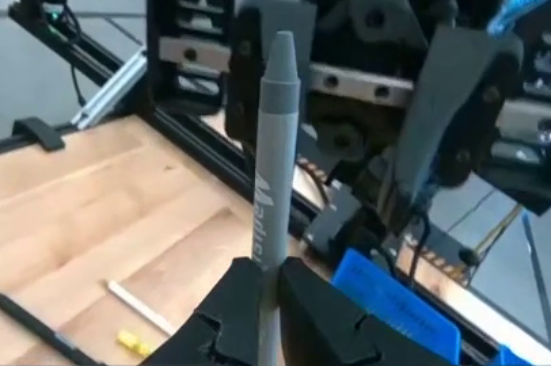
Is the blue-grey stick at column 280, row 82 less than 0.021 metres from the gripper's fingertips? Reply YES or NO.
NO
